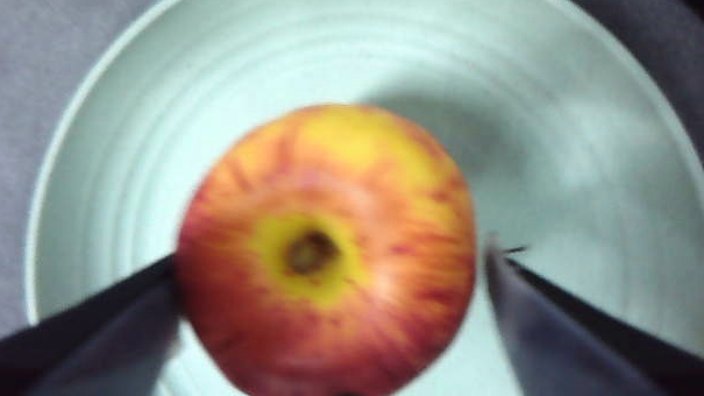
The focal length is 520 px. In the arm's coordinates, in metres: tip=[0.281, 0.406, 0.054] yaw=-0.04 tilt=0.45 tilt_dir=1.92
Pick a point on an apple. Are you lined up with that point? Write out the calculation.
Apple: at (325, 255)
Going straight down, the gripper lands at: (340, 262)
Offset right in the picture ≈ 0.001 m
Offset up in the picture ≈ 0.005 m
Picture right, in the arm's axes = (cos(yaw), sin(yaw)) = (cos(-0.04), sin(-0.04)) = (0.999, -0.040)
Picture up, in the arm's axes = (-sin(yaw), cos(yaw)) = (0.040, 0.999)
Move = offset right × picture right + offset up × picture up = 0.001 × (0.999, -0.040) + 0.005 × (0.040, 0.999) = (0.001, 0.005) m
New position = tip + move = (0.281, 0.406) + (0.001, 0.005) = (0.282, 0.411) m
Length of the move = √(0.001² + 0.005²) = 0.005 m
Lined up (within 0.02 m)? 0.005 < 0.02, so yes
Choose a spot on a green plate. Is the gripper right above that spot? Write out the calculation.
Green plate: at (576, 156)
Going straight down, the gripper lands at: (340, 262)
Offset right in the picture ≈ 0.065 m
Offset up in the picture ≈ 0.029 m
Picture right, in the arm's axes = (cos(yaw), sin(yaw)) = (cos(-0.04), sin(-0.04)) = (0.999, -0.040)
Picture up, in the arm's axes = (-sin(yaw), cos(yaw)) = (0.040, 0.999)
Move = offset right × picture right + offset up × picture up = 0.065 × (0.999, -0.040) + 0.029 × (0.040, 0.999) = (0.066, 0.026) m
New position = tip + move = (0.281, 0.406) + (0.066, 0.026) = (0.347, 0.432) m
Length of the move = √(0.066² + 0.026²) = 0.071 m
Lined up (within 0.02 m)? 0.071 ≥ 0.02, so no
